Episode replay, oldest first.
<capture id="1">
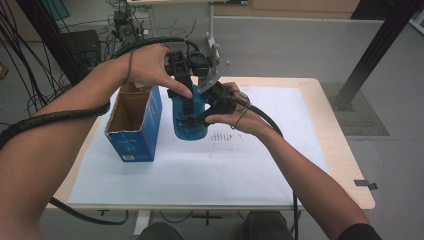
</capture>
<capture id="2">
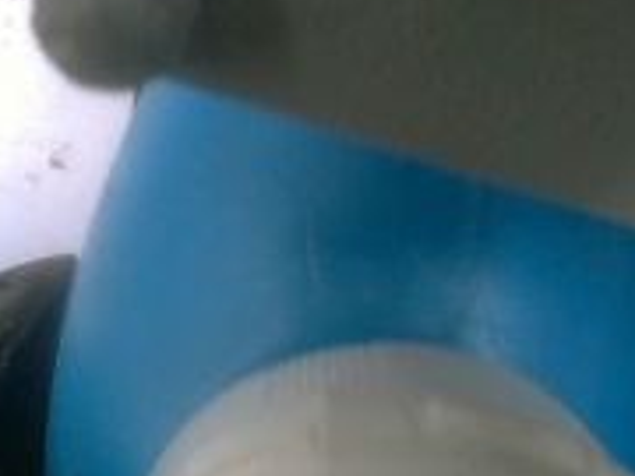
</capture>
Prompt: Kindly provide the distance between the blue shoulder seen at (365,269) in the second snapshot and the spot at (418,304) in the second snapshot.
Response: 6 mm

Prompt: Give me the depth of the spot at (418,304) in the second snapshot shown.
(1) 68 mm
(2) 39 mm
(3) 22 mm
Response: (1)

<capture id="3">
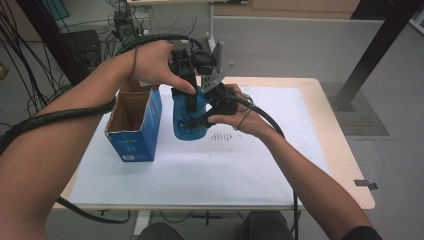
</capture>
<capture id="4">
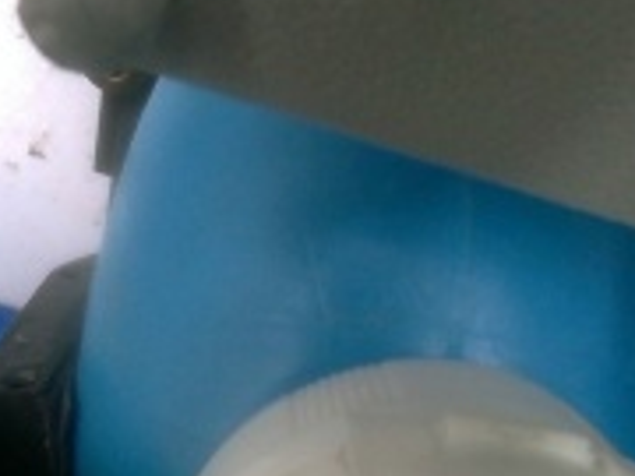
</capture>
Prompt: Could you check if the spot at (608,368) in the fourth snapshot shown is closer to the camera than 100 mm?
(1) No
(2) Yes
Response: (2)

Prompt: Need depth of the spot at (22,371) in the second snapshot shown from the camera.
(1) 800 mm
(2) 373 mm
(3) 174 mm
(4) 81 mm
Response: (4)

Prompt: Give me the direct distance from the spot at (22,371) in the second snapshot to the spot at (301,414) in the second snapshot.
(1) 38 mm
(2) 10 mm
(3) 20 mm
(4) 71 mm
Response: (1)

